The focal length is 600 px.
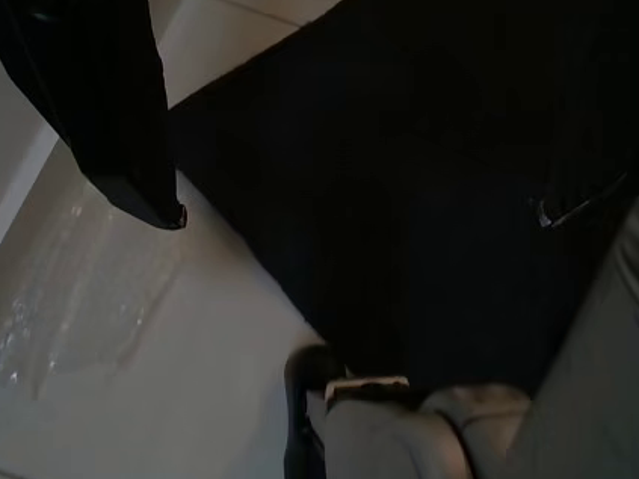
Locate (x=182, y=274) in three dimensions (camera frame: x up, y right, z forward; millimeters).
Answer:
(-37, -141, 612)

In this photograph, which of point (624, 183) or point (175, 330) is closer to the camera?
point (624, 183)

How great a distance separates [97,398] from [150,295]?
4.38 inches

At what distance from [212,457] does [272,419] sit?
2.68 inches

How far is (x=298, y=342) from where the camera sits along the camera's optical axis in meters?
0.610

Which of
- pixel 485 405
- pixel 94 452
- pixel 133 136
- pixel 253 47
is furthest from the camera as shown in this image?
pixel 253 47

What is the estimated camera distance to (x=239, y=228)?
0.637m

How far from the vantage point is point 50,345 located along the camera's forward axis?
1.848 ft

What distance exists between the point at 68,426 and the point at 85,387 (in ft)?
0.127

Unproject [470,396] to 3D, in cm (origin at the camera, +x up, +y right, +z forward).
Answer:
(-6.4, 6.1, 23.8)

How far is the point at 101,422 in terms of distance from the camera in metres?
0.547

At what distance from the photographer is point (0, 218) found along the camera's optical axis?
0.547 meters

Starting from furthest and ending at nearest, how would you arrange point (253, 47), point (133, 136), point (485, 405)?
point (253, 47) → point (485, 405) → point (133, 136)

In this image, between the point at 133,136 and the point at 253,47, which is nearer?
the point at 133,136

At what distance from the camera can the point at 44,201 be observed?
595mm

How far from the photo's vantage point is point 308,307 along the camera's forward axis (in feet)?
2.037

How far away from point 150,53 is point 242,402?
0.524 m

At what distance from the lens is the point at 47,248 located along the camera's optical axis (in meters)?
0.596

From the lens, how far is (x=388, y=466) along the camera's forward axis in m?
0.244

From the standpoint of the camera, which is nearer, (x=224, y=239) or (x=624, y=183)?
(x=624, y=183)

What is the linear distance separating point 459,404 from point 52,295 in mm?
471

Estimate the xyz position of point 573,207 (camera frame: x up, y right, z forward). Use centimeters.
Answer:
(0.5, 4.3, 10.2)

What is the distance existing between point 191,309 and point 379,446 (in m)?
0.381
